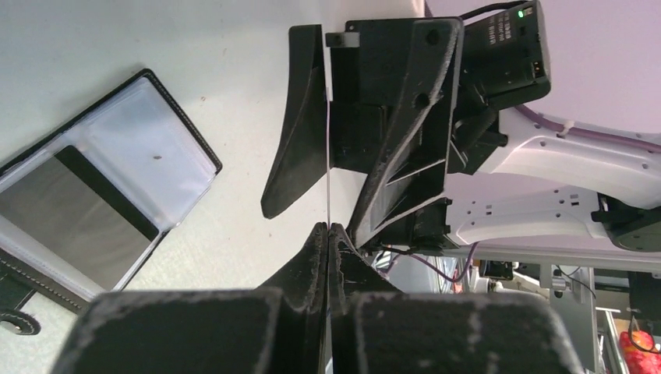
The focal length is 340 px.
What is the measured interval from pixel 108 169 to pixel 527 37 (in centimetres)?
29.8

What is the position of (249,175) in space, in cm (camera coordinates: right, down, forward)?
(-8.8, -1.4, 35.7)

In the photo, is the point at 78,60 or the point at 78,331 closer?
the point at 78,331

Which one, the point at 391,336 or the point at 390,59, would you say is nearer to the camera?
the point at 391,336

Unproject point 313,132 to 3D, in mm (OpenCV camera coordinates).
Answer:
(-12, -36, 218)

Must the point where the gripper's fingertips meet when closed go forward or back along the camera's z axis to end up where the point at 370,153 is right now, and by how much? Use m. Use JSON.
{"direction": "forward", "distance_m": 0.085}

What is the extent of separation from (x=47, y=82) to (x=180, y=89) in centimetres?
9.5

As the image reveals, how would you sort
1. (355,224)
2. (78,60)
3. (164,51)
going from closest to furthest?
1. (355,224)
2. (78,60)
3. (164,51)

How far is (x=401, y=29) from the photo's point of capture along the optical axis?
187mm

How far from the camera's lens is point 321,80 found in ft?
0.706

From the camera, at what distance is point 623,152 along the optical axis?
30.6 cm

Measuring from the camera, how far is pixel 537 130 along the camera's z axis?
0.310m

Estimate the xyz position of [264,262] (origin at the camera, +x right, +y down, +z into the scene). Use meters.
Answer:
(-0.075, 0.082, 0.373)

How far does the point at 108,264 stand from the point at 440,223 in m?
0.448

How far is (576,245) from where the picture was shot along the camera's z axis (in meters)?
0.808

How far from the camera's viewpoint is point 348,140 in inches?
9.42

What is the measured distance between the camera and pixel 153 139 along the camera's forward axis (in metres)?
0.260

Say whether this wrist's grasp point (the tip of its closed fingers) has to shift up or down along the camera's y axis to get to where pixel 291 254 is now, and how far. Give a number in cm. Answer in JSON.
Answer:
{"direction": "down", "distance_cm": 6.4}

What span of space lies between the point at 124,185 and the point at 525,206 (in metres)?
0.463

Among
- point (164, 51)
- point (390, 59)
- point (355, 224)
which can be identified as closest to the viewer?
point (355, 224)

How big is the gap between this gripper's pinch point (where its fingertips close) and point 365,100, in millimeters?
103

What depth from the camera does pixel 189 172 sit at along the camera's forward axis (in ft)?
0.935

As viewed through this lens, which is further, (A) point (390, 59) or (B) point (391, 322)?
(A) point (390, 59)

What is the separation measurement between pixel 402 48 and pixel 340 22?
1.310ft

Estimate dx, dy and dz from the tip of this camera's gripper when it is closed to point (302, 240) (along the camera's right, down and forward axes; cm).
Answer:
(-3.7, 4.9, 28.5)

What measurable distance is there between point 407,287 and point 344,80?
66.1cm

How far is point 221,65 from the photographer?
32.7 cm
